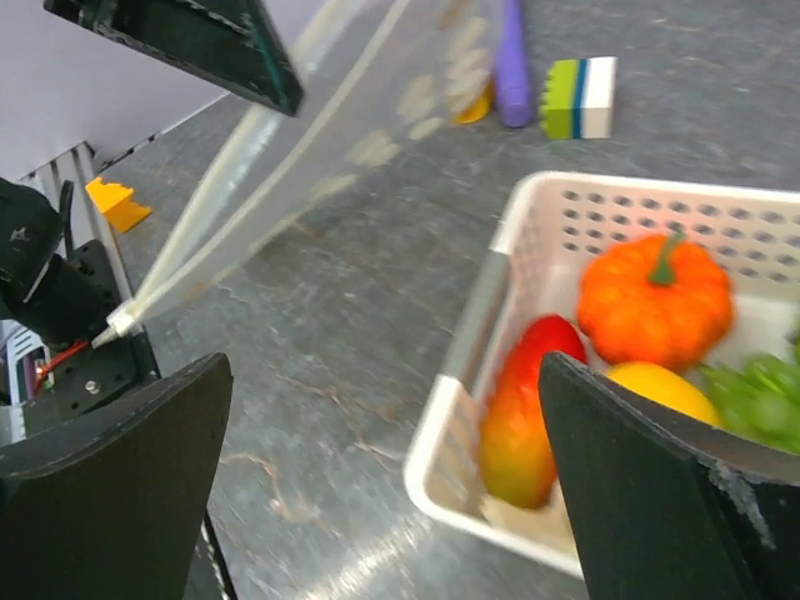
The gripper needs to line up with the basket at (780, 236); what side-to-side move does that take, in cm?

The TCP must translate sideways to align with the basket at (780, 236), by 21.3 centimetres to the right.

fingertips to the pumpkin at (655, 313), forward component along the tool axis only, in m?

In the gripper's forward direction, the gap from the tips to the pumpkin at (655, 313) measures 0.093 metres.

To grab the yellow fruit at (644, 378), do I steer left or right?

In this image, the yellow fruit at (644, 378) sits on the gripper's right.

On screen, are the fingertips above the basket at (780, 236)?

No.

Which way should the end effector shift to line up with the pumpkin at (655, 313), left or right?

Relative to my fingers, the pumpkin at (655, 313) is on my right.

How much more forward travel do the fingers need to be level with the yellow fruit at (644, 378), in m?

In the gripper's forward direction, the gap from the tips to the yellow fruit at (644, 378) measures 0.055 metres.

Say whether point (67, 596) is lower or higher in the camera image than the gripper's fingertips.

Point (67, 596) is lower in the camera image.

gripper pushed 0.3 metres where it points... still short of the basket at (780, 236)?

No.

